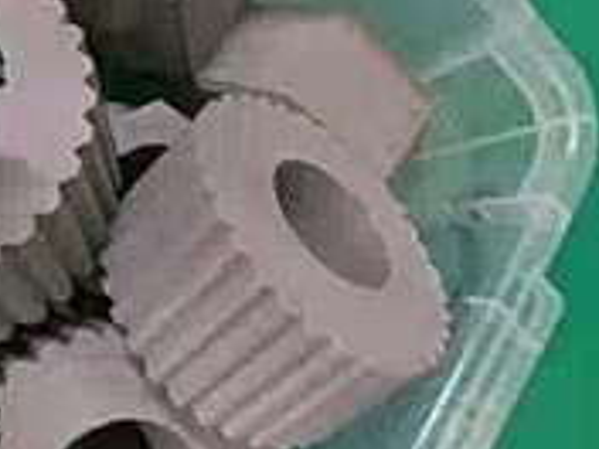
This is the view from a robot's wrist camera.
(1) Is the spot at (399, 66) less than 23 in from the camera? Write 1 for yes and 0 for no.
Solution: 1
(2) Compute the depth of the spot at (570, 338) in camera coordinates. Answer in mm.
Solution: About 447 mm
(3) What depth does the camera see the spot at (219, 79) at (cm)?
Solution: About 29.4 cm
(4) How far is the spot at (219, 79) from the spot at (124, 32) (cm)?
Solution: About 4.1 cm
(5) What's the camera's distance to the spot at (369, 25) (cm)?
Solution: About 29.2 cm
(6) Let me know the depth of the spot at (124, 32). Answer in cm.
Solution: About 29.1 cm
